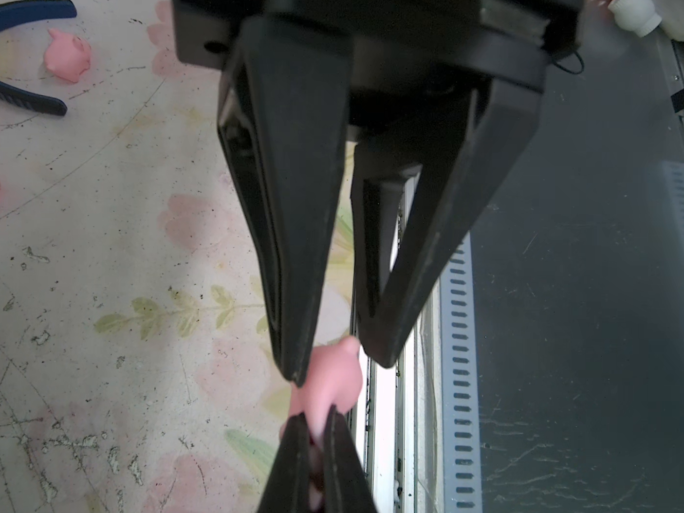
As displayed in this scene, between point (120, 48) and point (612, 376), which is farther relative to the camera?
point (612, 376)

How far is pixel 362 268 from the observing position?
0.397ft

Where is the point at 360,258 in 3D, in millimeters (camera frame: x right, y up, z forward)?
(6, -1, 124)

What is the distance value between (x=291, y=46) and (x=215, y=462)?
0.31m

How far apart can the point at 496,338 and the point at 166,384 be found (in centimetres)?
33.5

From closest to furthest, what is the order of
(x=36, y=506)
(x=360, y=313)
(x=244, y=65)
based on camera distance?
1. (x=244, y=65)
2. (x=360, y=313)
3. (x=36, y=506)

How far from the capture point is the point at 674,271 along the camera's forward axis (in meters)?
0.47

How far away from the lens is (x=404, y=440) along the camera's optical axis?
0.32 m

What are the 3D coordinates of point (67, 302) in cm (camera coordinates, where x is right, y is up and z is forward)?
(-23.7, -3.8, 26.3)

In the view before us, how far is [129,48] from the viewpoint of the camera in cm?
33.3

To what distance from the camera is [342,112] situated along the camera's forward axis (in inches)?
2.63

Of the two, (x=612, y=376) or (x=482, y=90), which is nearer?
(x=482, y=90)

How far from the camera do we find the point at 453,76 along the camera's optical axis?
0.08 metres

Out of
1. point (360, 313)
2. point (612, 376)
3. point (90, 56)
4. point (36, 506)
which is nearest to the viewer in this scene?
point (360, 313)

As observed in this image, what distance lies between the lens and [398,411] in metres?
0.33

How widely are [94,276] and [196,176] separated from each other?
0.13 m

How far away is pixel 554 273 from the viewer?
0.42 metres

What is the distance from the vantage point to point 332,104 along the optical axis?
0.07m

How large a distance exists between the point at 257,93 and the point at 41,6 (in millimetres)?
428

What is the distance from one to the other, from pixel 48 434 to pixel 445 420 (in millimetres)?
345

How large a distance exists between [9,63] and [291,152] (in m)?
0.42

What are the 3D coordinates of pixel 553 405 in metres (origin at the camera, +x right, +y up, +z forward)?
(0.224, -0.149, 0.376)

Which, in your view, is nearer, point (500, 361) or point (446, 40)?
point (446, 40)
